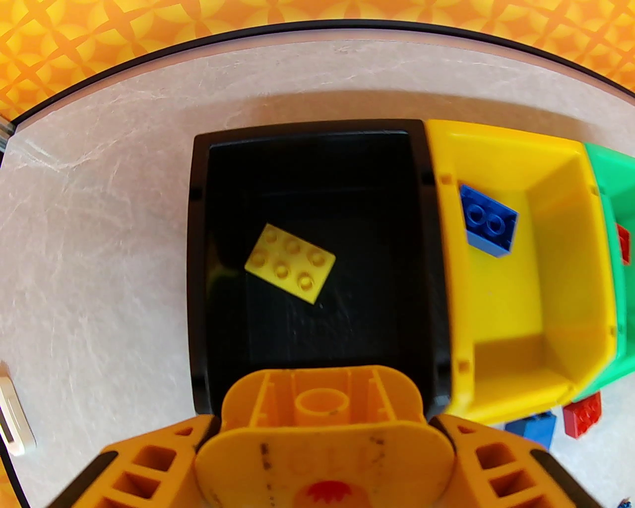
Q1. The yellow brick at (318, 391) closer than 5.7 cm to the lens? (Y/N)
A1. N

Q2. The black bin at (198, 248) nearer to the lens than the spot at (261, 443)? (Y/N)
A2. N

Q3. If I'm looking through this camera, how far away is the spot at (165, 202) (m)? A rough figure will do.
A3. 0.24 m.

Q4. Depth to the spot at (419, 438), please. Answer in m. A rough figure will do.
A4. Somewhere near 0.06 m.

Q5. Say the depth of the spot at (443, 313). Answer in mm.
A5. Looks like 141 mm.

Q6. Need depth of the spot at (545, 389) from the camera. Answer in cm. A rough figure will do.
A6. The camera is 16 cm from the spot at (545, 389).

